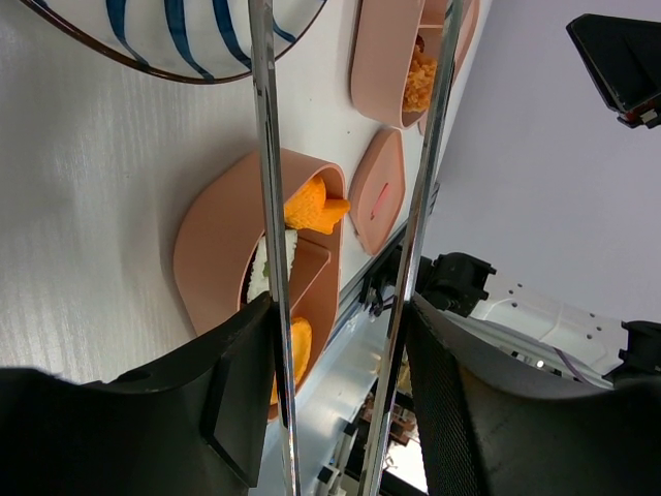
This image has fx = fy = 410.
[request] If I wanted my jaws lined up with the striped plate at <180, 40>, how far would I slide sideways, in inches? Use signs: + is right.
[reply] -2.1
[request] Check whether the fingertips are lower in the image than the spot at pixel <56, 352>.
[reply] no
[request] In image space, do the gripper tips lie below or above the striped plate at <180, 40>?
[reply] below
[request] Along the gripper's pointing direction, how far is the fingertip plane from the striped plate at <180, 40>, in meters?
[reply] 0.058
